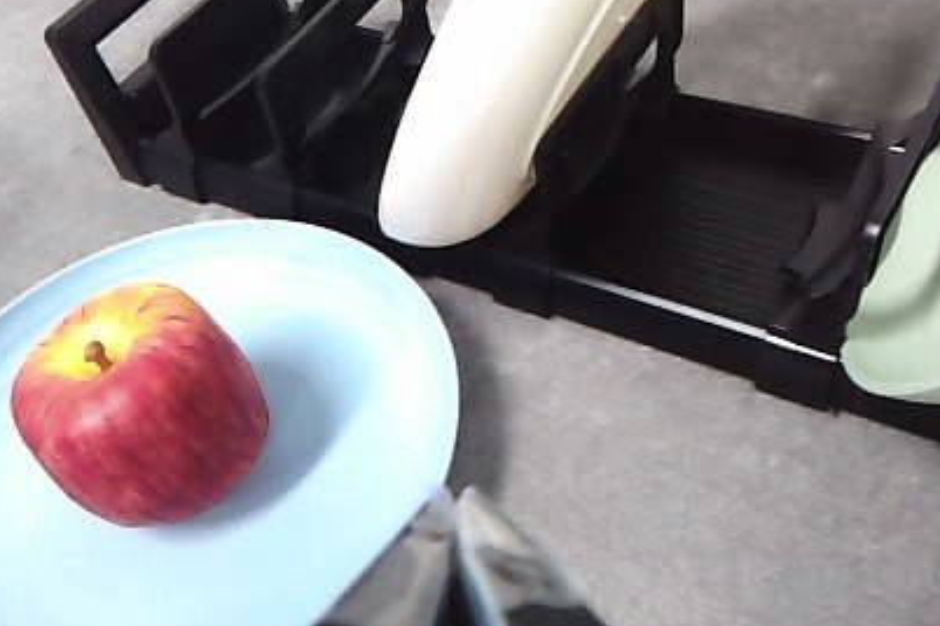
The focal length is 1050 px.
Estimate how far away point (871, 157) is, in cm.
36.8
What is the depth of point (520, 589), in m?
0.103
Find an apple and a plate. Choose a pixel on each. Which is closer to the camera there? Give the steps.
Apple: at (141, 405), depth ≈ 29.9 cm
Plate: at (344, 349), depth ≈ 37.8 cm
Compare the depths: 29.9 < 37.8
Answer: apple
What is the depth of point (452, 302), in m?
0.396
